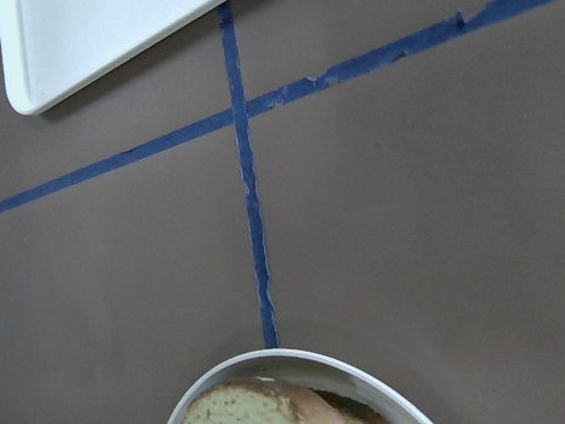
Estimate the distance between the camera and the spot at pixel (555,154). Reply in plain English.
Somewhere near 23.2 centimeters.
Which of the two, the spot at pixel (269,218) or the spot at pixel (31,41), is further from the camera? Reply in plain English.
the spot at pixel (31,41)
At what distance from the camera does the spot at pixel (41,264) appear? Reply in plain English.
That's 42.9 centimeters.
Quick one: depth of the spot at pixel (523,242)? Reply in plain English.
Its depth is about 23.7 centimeters.
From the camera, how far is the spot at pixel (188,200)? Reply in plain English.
The spot at pixel (188,200) sits about 34.3 centimeters away.
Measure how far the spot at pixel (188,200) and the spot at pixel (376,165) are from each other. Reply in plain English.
Looks like 12.6 centimeters.
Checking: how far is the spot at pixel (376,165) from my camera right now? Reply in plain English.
27.5 centimeters from the camera.
